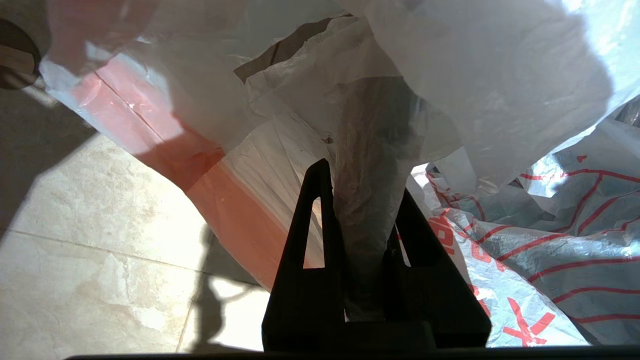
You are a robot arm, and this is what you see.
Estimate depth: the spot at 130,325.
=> about 445 millimeters
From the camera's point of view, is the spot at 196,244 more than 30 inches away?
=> no
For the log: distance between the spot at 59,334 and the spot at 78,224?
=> about 177 millimeters
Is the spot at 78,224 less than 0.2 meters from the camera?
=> no
